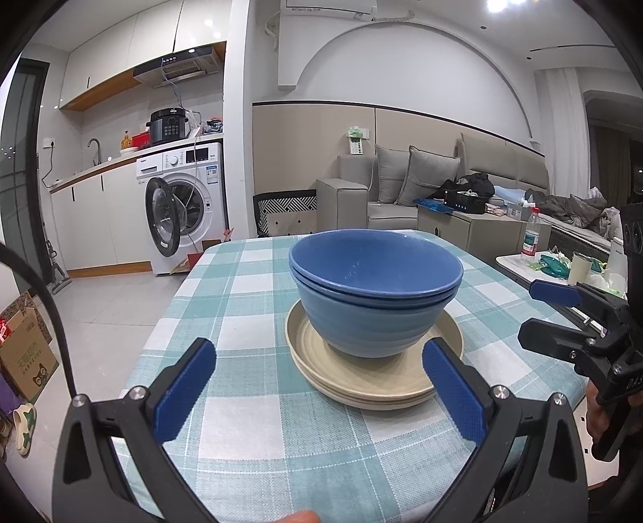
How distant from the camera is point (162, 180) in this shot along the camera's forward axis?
106.5 cm

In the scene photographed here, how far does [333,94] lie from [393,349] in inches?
85.16

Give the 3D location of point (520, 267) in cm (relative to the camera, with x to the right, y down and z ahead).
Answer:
(74.6, 0.1, 69.5)

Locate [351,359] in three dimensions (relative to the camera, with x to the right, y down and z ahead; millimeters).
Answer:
(33, 95, 243)

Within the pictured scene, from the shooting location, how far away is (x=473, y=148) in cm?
189.1

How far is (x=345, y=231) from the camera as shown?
0.299 metres

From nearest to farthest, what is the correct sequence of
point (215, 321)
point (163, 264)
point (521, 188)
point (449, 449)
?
point (449, 449), point (215, 321), point (163, 264), point (521, 188)

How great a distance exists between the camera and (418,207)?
1.181 metres

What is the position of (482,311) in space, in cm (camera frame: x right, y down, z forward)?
(26.6, 7.2, 33.7)

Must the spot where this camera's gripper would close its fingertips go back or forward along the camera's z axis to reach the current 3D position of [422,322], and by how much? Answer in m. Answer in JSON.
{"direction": "forward", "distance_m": 0.048}

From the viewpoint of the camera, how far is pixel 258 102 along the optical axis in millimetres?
1646

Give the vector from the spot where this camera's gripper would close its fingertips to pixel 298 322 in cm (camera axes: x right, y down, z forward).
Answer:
(-2.5, 2.8, 15.0)

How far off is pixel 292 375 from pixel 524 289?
0.489 meters

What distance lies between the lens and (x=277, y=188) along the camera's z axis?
1963 millimetres

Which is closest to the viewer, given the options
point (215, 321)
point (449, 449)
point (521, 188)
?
point (449, 449)

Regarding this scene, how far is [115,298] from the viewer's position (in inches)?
47.37

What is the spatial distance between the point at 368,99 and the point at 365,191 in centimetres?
115.5

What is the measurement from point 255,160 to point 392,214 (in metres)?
1.186

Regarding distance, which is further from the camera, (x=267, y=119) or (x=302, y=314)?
(x=267, y=119)

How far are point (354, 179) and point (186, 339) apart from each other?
1.835 meters

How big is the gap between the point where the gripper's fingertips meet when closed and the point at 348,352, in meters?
0.094

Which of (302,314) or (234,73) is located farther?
(234,73)

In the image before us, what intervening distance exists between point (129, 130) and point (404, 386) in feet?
8.591

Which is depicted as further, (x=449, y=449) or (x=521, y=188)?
(x=521, y=188)

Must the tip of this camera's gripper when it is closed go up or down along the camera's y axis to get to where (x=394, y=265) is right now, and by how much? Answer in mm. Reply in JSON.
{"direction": "up", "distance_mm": 37}

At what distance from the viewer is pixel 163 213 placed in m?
1.305

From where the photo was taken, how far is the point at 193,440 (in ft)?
0.517
